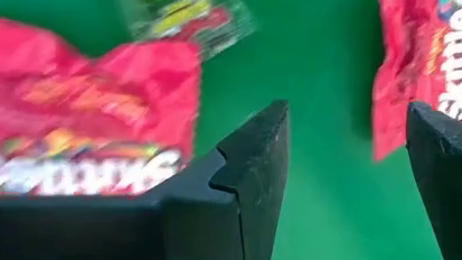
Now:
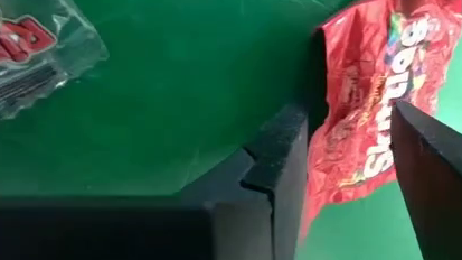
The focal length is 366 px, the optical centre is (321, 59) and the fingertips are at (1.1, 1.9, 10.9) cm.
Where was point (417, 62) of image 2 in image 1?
out of view
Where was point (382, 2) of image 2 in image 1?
out of view
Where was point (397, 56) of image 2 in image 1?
[454, 15]
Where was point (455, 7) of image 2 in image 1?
out of view
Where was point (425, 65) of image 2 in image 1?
out of view
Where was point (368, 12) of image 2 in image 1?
out of view
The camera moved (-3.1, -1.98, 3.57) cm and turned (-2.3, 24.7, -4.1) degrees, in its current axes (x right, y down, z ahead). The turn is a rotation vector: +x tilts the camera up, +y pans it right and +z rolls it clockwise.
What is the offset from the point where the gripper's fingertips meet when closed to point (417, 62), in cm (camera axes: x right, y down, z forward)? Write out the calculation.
Match in image 1: out of view, so can't triangulate
Depth ≈ 11.2 cm
Right of the camera = (x − centre x) × depth / focal length = (417 − 321) × 11.2 / 366 = 2.9 cm
Down from the camera = (y − centre y) × depth / focal length = (62 − 59) × 11.2 / 366 = 0.1 cm
Offset = (right, down, depth) − fingertips = (2.9, 0.1, 11.2) − (1.1, 1.9, 10.9) = (1.8, -1.8, 0.3) cm
Is that point where the fingertips would close? maybe
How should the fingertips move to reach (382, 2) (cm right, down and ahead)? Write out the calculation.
Match in image 1: out of view, so can't triangulate
Depth ≈ 9.8 cm
Right of the camera = (x − centre x) × depth / focal length = (382 − 321) × 9.8 / 366 = 1.6 cm
Down from the camera = (y − centre y) × depth / focal length = (2 − 59) × 9.8 / 366 = -1.5 cm
Offset = (right, down, depth) − fingertips = (1.6, -1.5, 9.8) − (1.1, 1.9, 10.9) = (0.5, -3.4, -1.1) cm
Is that point where the fingertips would close? no
